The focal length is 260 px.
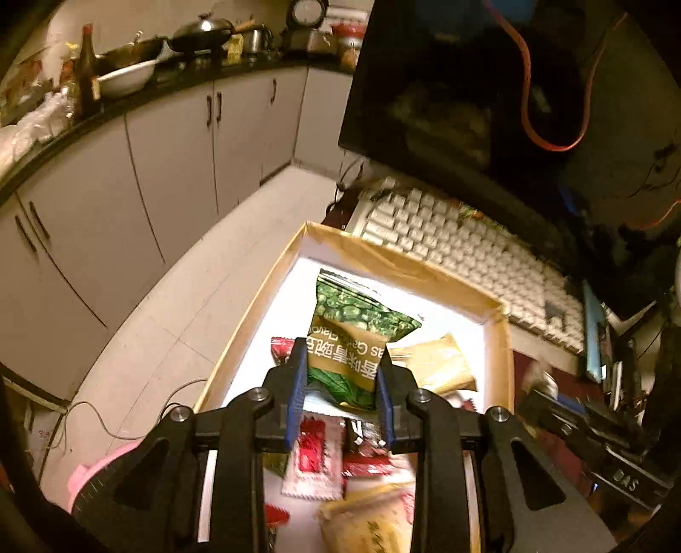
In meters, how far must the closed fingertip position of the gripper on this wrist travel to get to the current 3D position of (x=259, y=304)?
0.08

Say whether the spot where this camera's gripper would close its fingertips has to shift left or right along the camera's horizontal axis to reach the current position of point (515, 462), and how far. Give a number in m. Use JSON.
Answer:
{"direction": "right", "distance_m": 0.045}

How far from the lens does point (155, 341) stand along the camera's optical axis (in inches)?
32.07

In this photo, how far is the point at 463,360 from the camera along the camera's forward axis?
19.7 cm

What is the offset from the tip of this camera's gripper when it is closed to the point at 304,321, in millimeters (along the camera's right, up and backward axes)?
(-28, 0, -92)

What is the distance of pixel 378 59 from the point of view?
22.1 centimetres

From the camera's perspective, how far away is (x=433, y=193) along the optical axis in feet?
1.10

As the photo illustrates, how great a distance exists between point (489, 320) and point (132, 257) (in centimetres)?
104.7

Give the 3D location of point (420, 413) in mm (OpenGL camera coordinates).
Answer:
(25, -40, -70)

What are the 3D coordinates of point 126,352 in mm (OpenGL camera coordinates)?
(-827, -279, -745)

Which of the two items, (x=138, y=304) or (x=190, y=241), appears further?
(x=190, y=241)

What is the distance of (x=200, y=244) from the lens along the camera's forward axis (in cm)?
112.2

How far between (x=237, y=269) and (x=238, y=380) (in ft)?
3.29

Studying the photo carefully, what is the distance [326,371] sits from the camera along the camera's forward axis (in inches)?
4.06

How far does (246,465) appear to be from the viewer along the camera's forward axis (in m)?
0.05

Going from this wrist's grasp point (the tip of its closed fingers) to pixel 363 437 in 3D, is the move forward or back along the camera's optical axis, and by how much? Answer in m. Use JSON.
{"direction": "forward", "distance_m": 0.022}

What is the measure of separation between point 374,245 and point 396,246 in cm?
4.6

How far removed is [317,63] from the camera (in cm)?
110.6

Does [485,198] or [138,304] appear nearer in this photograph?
[485,198]

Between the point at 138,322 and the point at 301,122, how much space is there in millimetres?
1427

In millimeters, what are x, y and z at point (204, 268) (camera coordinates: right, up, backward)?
(-593, 57, -1057)

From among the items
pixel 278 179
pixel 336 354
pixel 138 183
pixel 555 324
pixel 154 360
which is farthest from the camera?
pixel 278 179

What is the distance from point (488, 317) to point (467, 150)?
0.21 meters

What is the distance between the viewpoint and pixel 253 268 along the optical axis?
1.12m

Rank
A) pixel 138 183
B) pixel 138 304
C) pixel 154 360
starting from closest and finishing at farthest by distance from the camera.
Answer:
pixel 138 183 < pixel 154 360 < pixel 138 304

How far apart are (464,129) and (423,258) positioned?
0.561 feet

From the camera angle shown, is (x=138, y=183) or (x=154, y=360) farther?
(x=154, y=360)
